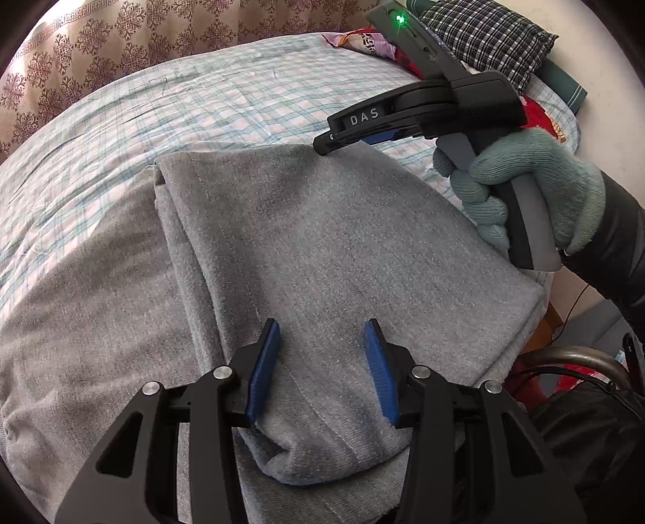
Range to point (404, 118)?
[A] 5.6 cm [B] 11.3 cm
[B]
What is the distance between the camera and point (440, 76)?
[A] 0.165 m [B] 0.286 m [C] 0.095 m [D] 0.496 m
[C]
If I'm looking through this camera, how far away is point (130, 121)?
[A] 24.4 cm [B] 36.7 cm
[A]
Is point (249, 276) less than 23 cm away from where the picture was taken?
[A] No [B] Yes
[B]
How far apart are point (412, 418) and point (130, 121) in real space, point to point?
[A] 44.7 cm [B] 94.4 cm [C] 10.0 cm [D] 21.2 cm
[A]
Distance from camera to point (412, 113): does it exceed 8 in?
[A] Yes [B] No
[B]
